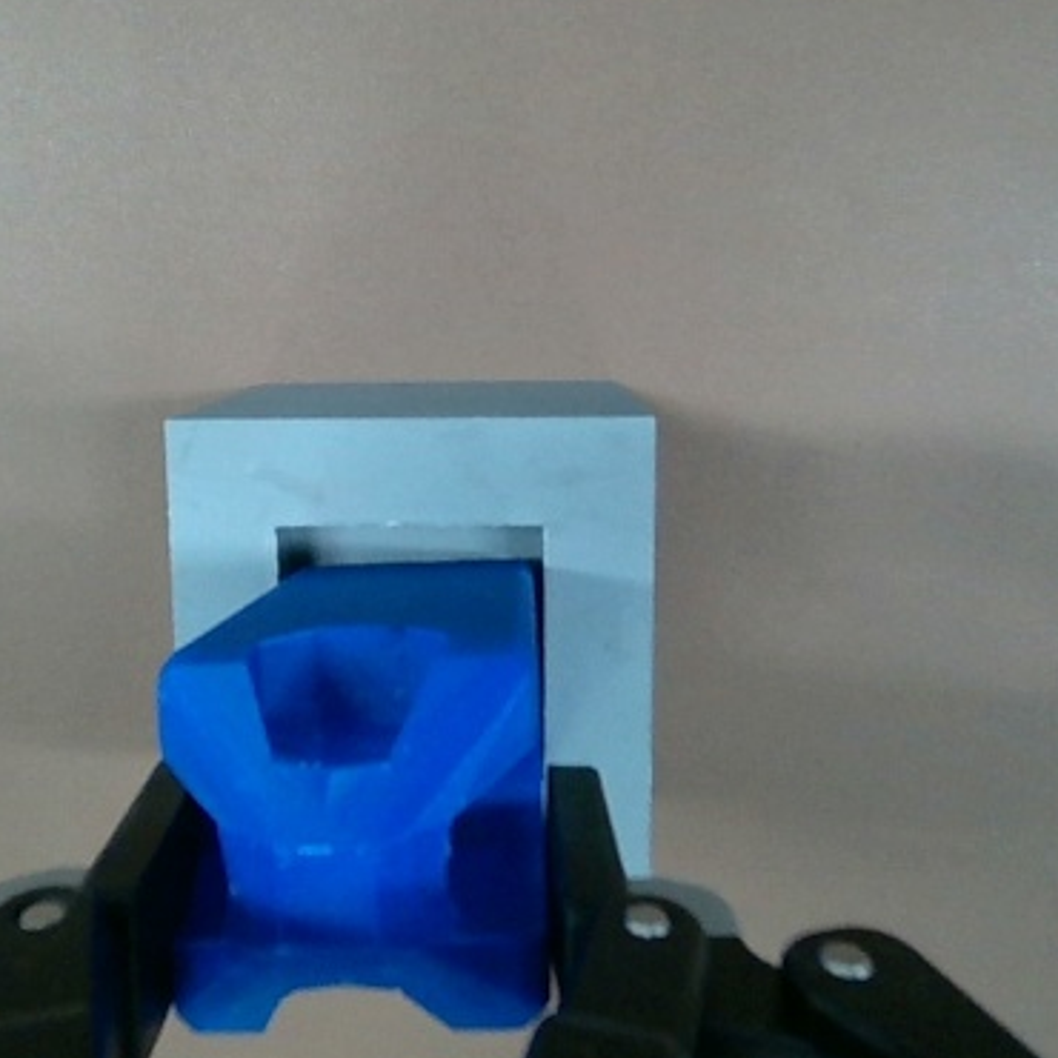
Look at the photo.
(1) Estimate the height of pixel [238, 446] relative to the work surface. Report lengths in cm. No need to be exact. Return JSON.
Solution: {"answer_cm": 8}
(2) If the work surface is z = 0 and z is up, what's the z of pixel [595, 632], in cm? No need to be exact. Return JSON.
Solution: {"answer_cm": 8}
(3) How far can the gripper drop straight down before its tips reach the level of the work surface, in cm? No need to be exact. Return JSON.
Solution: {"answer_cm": 13}
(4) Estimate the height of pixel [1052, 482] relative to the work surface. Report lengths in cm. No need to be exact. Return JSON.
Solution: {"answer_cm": 0}
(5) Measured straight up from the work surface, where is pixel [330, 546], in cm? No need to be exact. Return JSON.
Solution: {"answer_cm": 7}
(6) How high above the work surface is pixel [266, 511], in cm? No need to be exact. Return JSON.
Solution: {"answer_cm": 8}
